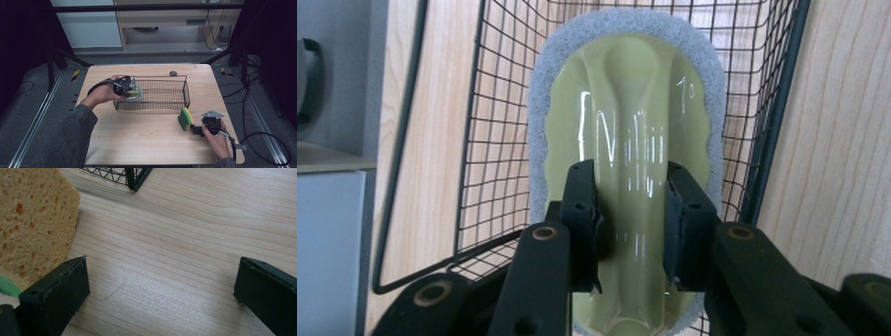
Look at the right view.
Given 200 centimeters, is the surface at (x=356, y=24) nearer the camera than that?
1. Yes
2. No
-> 1. Yes
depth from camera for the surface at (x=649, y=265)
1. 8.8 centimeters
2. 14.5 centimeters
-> 1. 8.8 centimeters
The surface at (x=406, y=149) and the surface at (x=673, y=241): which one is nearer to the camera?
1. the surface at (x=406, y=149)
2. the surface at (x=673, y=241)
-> 2. the surface at (x=673, y=241)
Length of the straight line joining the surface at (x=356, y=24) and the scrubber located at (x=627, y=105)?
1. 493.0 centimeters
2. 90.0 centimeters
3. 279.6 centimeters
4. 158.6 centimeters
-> 4. 158.6 centimeters
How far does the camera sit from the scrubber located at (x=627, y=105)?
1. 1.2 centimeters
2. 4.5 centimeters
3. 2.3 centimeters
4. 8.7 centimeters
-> 4. 8.7 centimeters
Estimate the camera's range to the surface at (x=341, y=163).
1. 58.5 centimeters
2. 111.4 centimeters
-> 2. 111.4 centimeters
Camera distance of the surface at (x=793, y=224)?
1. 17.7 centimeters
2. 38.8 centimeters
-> 1. 17.7 centimeters
